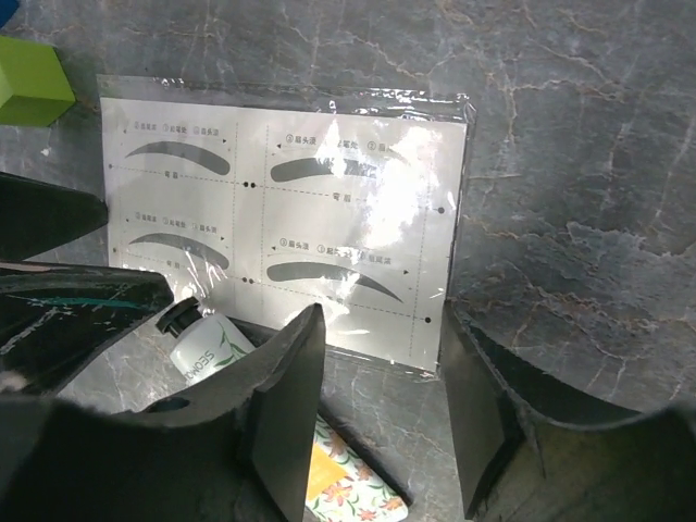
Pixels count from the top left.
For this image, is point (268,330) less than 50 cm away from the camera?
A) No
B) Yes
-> B
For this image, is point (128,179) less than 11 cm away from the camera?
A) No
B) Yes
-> A
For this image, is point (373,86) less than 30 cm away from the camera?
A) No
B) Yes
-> B
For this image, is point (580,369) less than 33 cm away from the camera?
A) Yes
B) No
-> A
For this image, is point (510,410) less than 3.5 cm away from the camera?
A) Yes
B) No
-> B
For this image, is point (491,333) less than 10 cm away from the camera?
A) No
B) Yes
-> A
